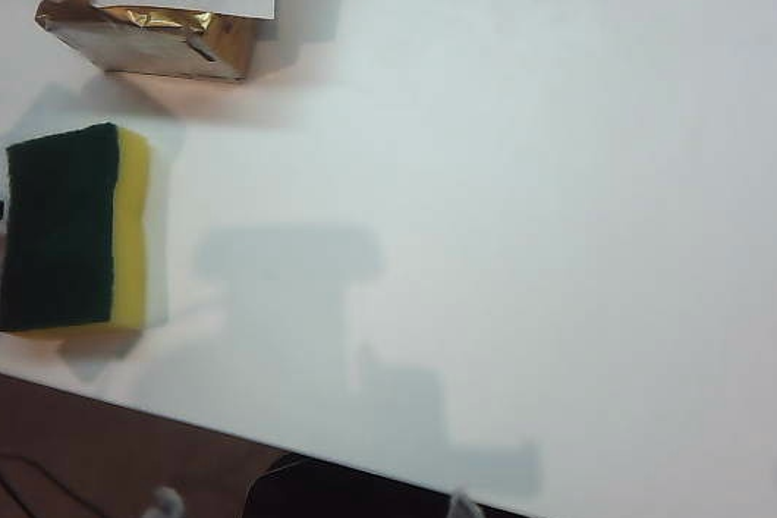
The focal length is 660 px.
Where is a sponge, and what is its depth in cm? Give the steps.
Location: (75, 248)
Edges: (69, 331), (75, 130)
Apparent size = √((75 − 69)² + (331 − 130)²) = 201 px
Physical size ≈ 10.4 cm
Depth = focal length × physical size / apparent size = 660 × 10.4 / 201 = 34.1 cm
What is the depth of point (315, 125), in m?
0.33
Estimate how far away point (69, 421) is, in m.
1.29
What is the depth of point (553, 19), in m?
0.30
